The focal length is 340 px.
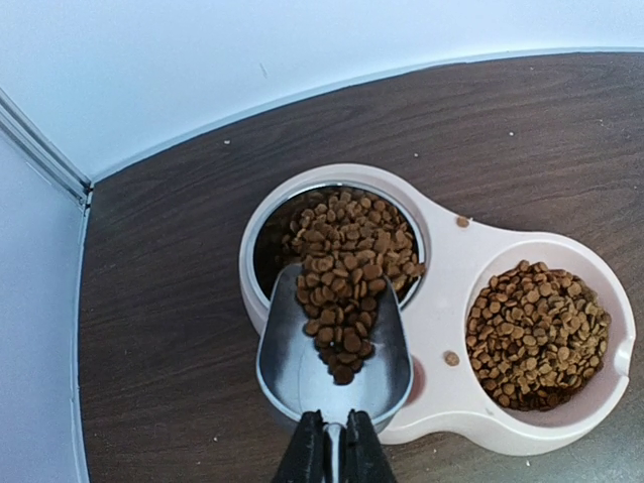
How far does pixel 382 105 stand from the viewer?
0.353 metres

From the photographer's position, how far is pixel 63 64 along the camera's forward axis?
0.888 feet

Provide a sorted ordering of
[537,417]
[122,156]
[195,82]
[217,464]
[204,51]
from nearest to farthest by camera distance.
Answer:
[537,417], [217,464], [204,51], [195,82], [122,156]

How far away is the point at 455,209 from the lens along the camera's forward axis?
0.277m

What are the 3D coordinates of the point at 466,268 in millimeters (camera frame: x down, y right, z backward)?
(17, 90, -199)

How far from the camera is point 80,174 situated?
397mm

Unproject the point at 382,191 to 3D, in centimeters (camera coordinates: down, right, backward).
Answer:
(-3.7, 4.4, -24.3)

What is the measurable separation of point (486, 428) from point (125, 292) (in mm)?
326

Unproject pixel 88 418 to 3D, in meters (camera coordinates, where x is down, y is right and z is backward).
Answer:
(0.166, -0.224, -0.240)

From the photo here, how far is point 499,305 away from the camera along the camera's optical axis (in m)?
0.205

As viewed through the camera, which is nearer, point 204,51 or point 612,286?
point 612,286

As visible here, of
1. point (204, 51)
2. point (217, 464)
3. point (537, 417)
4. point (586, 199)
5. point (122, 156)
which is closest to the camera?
point (537, 417)

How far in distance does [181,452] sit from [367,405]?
209mm

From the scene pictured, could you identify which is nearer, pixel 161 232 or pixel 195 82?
pixel 161 232

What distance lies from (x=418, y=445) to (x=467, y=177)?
0.229 m

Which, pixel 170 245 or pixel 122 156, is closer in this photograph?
pixel 170 245

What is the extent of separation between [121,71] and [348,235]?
12.71 inches

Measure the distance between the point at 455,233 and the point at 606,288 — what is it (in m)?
0.120

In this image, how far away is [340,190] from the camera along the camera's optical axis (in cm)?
25.0

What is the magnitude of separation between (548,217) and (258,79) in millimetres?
348

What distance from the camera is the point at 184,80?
1.137ft

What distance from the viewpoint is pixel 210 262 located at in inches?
11.57

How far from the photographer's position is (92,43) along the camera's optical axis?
268 mm
